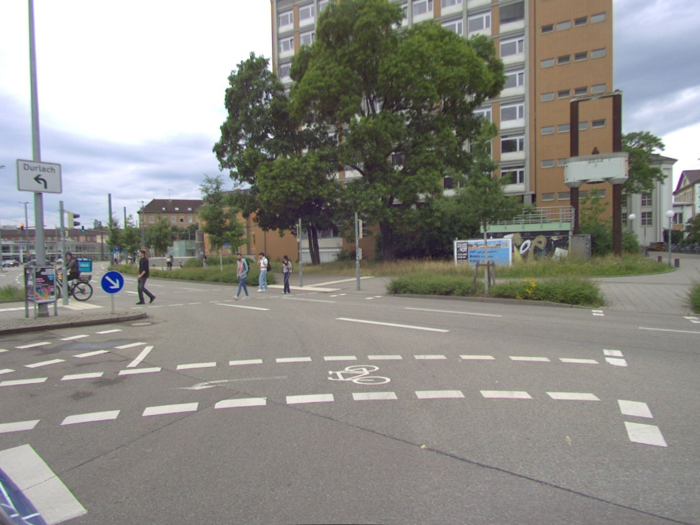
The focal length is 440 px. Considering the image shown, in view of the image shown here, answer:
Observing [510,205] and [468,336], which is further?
[510,205]

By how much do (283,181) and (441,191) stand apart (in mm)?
10368

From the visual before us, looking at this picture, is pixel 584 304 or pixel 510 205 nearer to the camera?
pixel 584 304

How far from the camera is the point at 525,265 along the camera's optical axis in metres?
23.2

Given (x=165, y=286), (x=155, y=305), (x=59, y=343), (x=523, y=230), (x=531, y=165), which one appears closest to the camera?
(x=59, y=343)

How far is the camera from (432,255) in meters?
37.9

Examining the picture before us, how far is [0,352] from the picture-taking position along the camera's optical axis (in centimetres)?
734

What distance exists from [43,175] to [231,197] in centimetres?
2528

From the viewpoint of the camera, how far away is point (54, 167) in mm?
10996

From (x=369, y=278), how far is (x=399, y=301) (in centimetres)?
1059

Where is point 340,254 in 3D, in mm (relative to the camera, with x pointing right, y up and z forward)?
(-982, 780, 44924)

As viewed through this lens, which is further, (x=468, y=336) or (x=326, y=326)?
(x=326, y=326)

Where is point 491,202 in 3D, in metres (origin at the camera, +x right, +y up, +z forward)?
(4.76, 1.95, 14.72)

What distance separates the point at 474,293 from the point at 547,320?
15.6 ft

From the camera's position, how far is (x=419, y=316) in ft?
39.0

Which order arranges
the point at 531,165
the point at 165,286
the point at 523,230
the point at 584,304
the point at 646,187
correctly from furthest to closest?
the point at 646,187, the point at 531,165, the point at 165,286, the point at 523,230, the point at 584,304

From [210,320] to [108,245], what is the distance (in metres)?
60.1

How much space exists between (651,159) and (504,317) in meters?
73.9

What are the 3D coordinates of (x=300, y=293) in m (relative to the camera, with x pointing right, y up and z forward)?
(-2.39, -1.46, 20.84)

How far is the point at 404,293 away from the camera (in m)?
17.4

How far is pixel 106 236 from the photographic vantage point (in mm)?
56010

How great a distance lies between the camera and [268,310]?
537 inches

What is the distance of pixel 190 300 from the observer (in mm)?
17399
